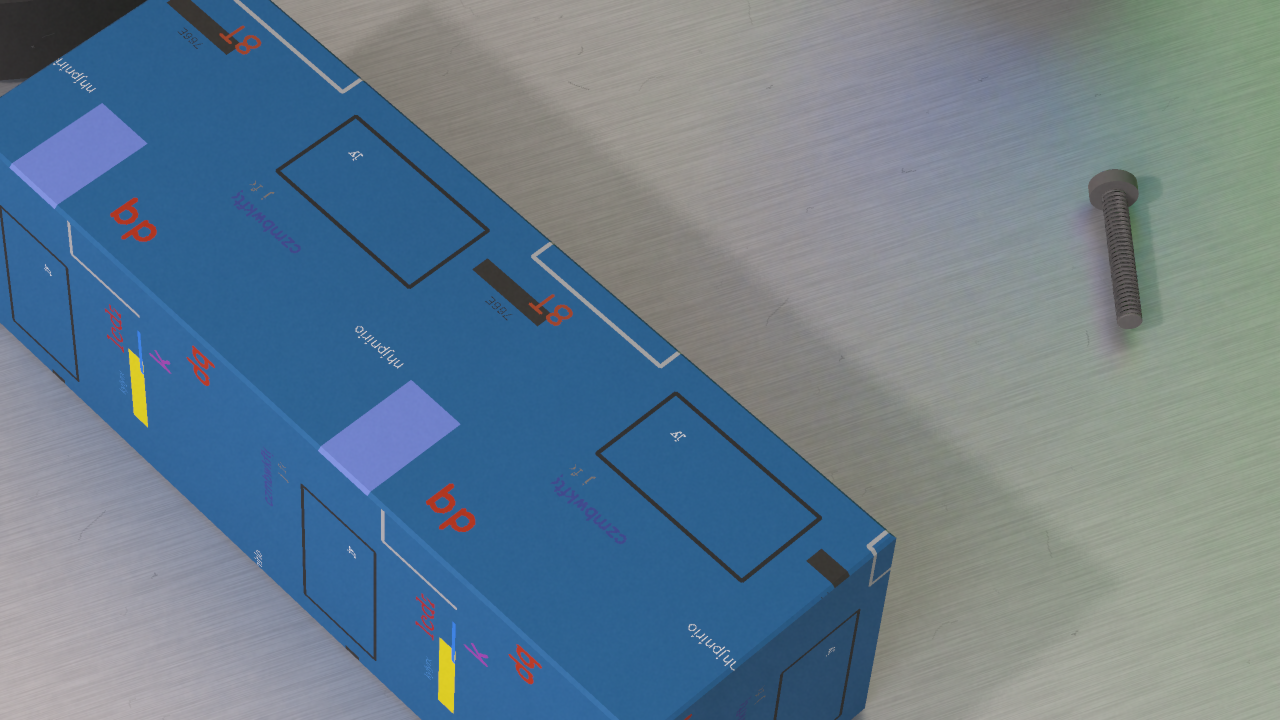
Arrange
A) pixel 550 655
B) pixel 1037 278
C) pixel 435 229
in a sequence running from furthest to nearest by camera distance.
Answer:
1. pixel 1037 278
2. pixel 435 229
3. pixel 550 655

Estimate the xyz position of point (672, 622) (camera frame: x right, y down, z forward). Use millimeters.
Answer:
(6, 51, 807)

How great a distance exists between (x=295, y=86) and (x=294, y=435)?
89 millimetres

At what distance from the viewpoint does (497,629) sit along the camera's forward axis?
0.811 meters

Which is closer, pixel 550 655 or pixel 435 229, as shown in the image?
pixel 550 655

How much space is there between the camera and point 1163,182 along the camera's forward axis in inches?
37.97

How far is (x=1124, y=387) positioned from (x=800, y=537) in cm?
13.7

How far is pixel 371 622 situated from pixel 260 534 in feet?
0.117

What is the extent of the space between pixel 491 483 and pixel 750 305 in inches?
5.17

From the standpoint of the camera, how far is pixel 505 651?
814mm

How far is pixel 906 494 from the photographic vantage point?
0.909 meters

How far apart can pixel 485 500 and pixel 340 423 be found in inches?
1.35

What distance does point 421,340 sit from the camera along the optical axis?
844mm

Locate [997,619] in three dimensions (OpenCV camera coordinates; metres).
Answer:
(0.077, 0.056, 0.891)

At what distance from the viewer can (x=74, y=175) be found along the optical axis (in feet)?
2.834

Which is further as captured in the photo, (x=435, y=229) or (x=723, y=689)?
(x=435, y=229)

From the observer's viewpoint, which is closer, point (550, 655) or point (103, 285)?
point (550, 655)

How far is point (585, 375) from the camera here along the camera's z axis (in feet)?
2.758

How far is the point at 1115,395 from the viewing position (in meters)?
0.928

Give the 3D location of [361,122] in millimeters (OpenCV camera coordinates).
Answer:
(-59, -50, 876)

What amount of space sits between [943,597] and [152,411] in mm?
175

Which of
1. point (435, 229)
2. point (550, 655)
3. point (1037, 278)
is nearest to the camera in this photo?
point (550, 655)

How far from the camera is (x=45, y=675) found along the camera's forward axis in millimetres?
871
